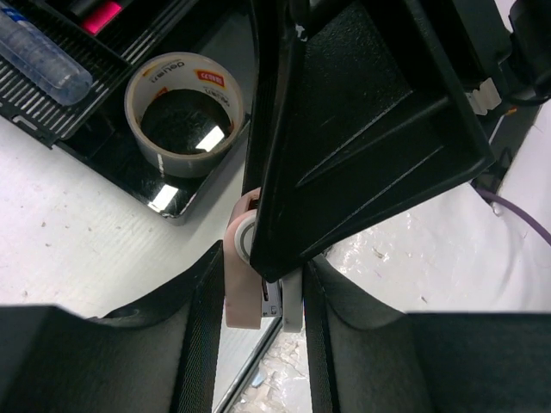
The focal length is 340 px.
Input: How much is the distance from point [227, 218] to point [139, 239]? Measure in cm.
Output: Approx. 7.1 centimeters
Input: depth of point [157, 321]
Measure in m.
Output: Approx. 0.067 meters
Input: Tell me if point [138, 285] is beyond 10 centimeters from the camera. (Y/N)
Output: Y
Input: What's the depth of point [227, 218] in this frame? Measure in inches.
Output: Approx. 11.1 inches
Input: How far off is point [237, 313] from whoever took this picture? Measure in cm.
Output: Approx. 14.2 centimeters
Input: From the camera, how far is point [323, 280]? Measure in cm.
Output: Approx. 9.8 centimeters
